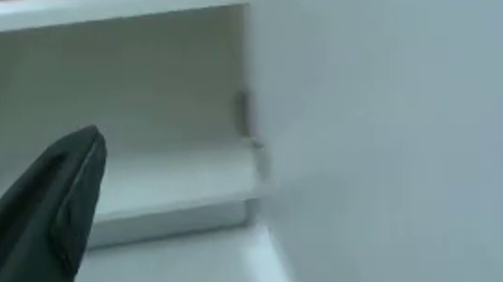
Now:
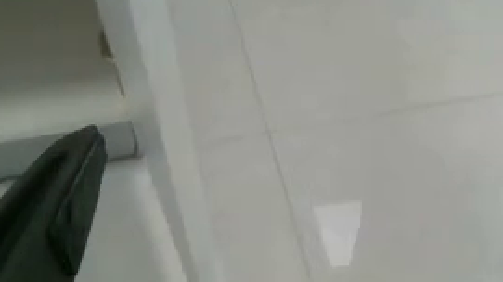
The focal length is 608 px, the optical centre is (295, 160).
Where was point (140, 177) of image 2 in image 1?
[254, 251]
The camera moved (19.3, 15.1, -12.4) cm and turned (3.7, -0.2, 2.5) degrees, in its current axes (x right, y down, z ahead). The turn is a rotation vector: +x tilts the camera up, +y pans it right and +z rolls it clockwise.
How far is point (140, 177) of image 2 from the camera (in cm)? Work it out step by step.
Same point in image 1: (254, 251)
Lens distortion: small
With the camera's turn undone = (254, 251) rotated by (-3.7, 0.2, -2.5) degrees = (261, 293)
Disparity in x = 261 - 140 = 121 px
Pixels from centre = 261 - 295 = -34 px
Depth = (focal length * move right - pixels from centre * move ahead) / disparity = (608 * 19.3 - (-34) * (-12.4)) / 121 = (11734.4 - 421.6) / 121 = 11312.8 / 121 = 93.5 cm
